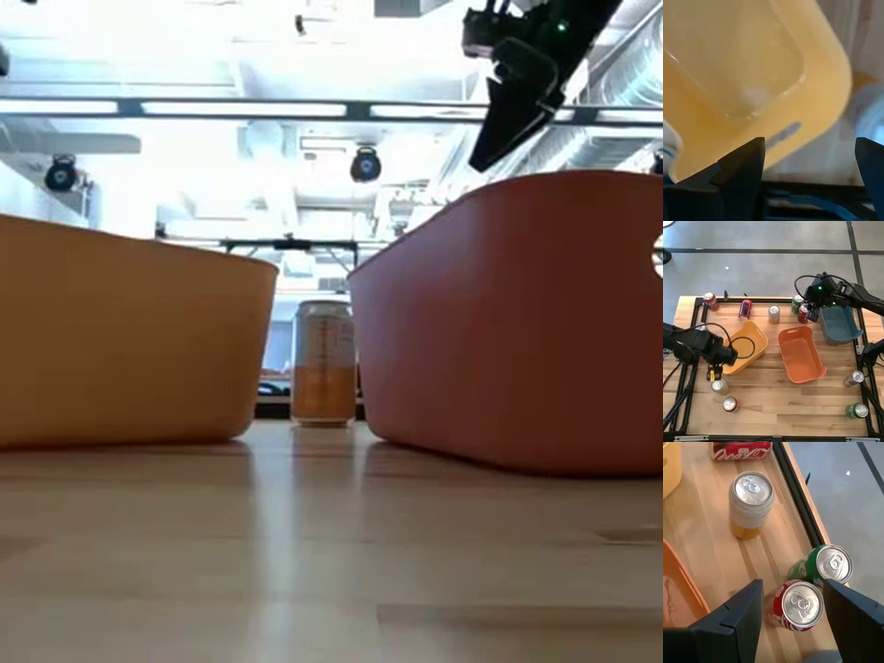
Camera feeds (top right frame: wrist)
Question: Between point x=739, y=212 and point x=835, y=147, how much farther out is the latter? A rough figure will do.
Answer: 22 cm.

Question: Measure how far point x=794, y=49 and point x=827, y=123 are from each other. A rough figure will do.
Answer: 13 cm.

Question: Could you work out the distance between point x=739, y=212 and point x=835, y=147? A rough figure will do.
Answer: 25 cm.

